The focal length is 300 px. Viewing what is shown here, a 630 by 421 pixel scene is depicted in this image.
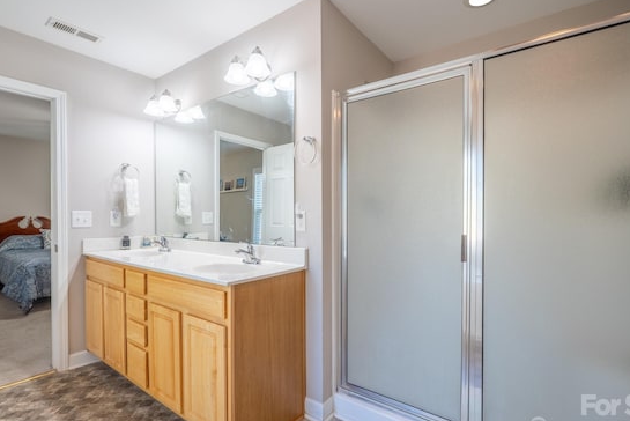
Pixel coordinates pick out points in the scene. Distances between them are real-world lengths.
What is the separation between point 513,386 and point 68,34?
342 cm

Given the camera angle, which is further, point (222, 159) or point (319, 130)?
point (222, 159)

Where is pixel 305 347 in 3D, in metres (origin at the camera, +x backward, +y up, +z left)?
(-1.79, -0.81, 0.05)

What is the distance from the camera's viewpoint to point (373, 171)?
1.73m

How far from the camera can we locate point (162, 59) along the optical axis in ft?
8.44

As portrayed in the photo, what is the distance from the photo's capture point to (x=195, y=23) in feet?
6.89

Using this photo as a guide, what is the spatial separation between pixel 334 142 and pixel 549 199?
112 cm

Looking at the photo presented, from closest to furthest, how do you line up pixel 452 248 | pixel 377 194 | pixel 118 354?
pixel 452 248, pixel 377 194, pixel 118 354

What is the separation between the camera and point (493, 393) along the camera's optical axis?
133cm

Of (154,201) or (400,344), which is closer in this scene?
(400,344)

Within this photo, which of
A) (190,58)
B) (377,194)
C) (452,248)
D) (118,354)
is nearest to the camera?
(452,248)

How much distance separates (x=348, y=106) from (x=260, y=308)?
1.25 meters

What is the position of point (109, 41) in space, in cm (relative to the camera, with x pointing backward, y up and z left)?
(-233, 124, 149)

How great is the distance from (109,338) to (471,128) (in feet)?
8.63

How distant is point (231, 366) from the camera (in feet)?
4.57

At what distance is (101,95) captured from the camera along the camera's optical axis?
259cm

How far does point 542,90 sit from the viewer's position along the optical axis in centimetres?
124

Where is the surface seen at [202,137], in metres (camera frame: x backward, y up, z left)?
(-2.54, 0.60, 0.91)

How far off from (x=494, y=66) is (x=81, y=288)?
315 centimetres

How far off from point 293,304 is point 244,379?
0.43m

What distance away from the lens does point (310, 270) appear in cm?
178

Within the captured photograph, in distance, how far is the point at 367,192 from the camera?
5.77ft

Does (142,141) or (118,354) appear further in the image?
(142,141)
